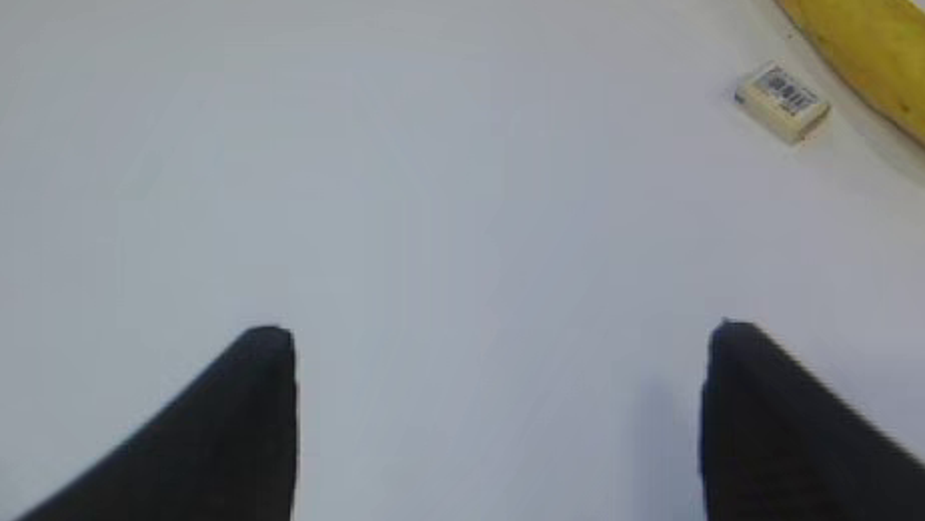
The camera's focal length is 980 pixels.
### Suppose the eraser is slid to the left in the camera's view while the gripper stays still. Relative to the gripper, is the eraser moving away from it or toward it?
Toward it

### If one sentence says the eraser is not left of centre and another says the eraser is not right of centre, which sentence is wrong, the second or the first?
The second

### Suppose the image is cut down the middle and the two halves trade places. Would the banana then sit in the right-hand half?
No

